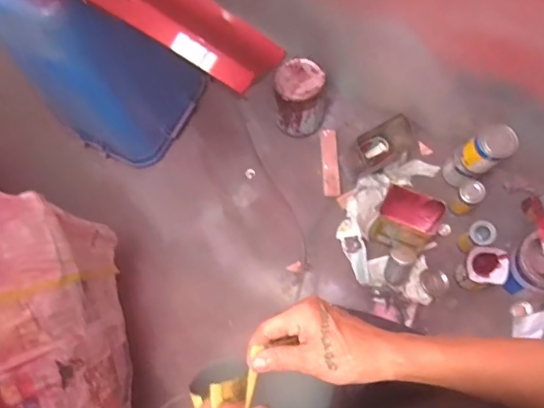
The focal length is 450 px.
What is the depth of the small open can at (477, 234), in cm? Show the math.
Endpoints: (457, 243), (497, 230)
Physical size ≈ 12.7 cm
Size in the image = √((497 − 457)² + (243 − 230)²) = 42 px
Depth = focal length × physical size ÷ size in the image = 450 × 12.7 ÷ 42 = 136.1 cm
